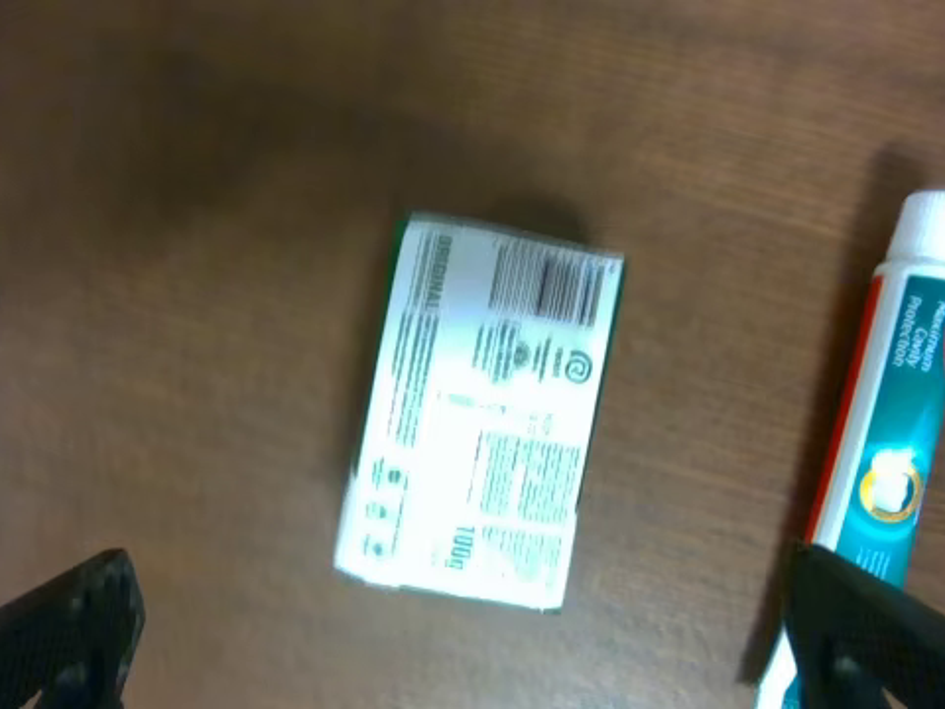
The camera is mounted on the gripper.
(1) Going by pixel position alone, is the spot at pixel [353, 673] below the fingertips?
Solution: yes
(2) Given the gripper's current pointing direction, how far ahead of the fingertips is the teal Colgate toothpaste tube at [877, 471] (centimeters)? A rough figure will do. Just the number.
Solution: 6
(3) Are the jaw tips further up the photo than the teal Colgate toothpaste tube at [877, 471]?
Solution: no
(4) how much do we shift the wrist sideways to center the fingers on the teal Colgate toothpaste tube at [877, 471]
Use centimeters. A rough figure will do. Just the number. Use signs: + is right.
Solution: 11
